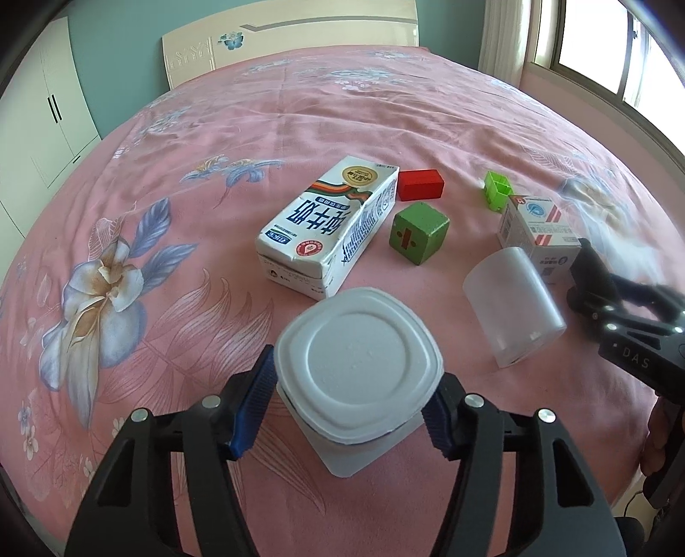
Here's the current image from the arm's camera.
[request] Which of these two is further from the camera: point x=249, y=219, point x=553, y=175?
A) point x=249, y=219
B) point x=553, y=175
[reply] B
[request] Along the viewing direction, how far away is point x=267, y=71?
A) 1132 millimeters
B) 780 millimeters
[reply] B
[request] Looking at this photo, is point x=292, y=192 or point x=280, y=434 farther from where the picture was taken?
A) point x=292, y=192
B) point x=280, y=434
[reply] A
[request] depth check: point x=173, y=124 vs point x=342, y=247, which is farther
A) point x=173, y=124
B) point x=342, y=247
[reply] A
